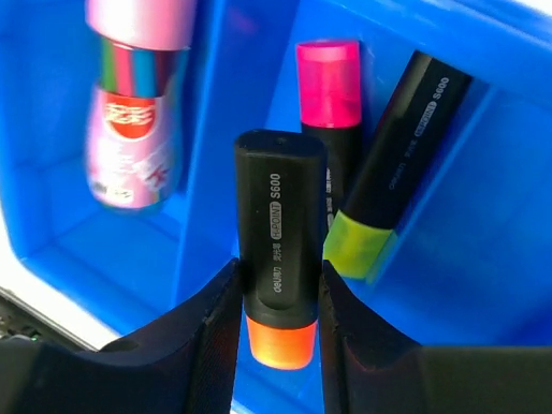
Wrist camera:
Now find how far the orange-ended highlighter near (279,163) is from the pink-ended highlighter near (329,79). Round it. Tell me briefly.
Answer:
approx 7 cm
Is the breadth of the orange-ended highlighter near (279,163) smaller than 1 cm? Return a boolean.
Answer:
false
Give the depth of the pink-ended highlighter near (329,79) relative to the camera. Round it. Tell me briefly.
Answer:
17 cm.
